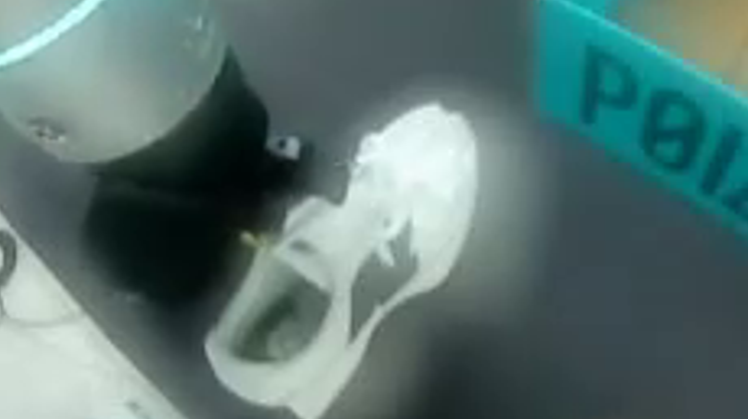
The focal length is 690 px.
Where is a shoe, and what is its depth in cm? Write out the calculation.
Location: (352, 261)
Opposite edges: (235, 392), (470, 131)
Apparent span = √((470 - 235)² + (392 - 131)²) = 351 px
Actual span ≈ 27.3 cm
Depth = focal length × actual span / apparent span = 690 × 27.3 / 351 = 53.7 cm
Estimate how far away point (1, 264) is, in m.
1.644
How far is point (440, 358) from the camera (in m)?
0.534
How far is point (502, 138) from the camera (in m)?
0.600
